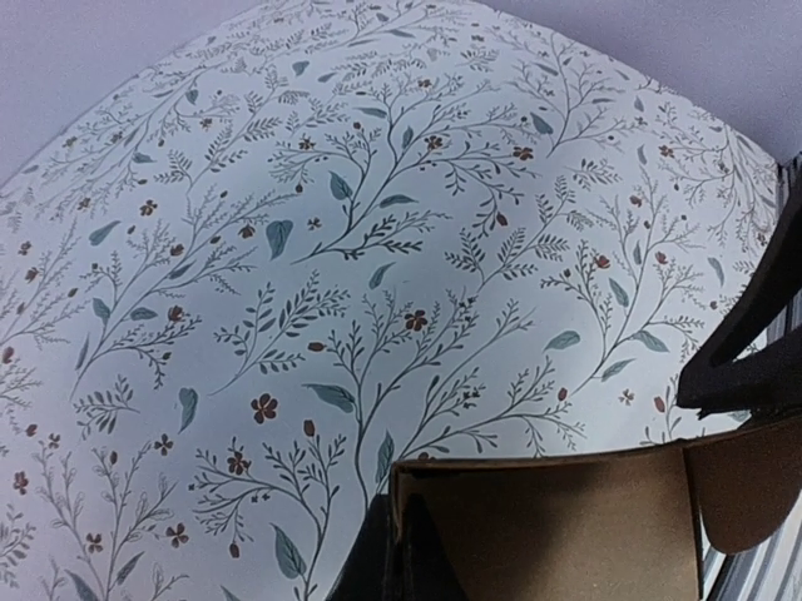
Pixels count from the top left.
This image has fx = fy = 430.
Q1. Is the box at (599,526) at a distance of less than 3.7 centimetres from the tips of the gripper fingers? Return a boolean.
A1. False

